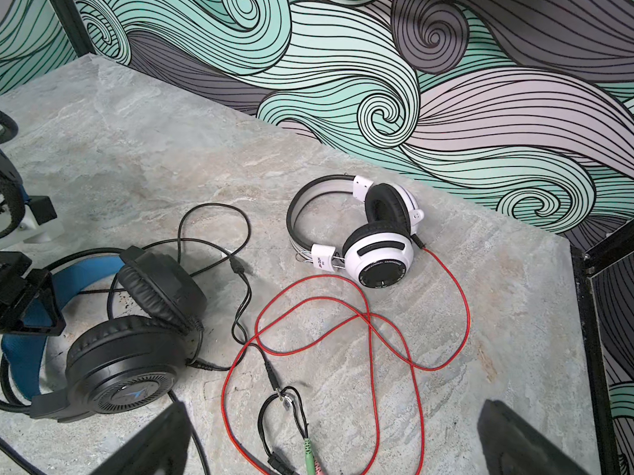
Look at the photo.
In pixel coordinates where y counts downward from the top row, which of the white headset at x=379, y=260 or the black headset at x=117, y=376 has the larger y value?
Answer:
the black headset
If a waterline drawn on the image rose steadily from its bottom edge, which of the black headset at x=117, y=376 or the white headset at x=379, y=260 would it reach last?
Answer:
the white headset
A mislabeled point sits on the black headset at x=117, y=376 although it was supposed to mark the white headset at x=379, y=260. Is the mistake an offset to the right or left?
Answer:
left
Would cropping away the right half of the photo leave the black headset at x=117, y=376 in it?
Answer:
yes
Suppose a depth sensor read the white headset at x=379, y=260 as exactly as far away as the black headset at x=117, y=376, and the reading for the black headset at x=117, y=376 was accurate. Was the reading for the white headset at x=379, y=260 too low or too high?
Answer:
too low
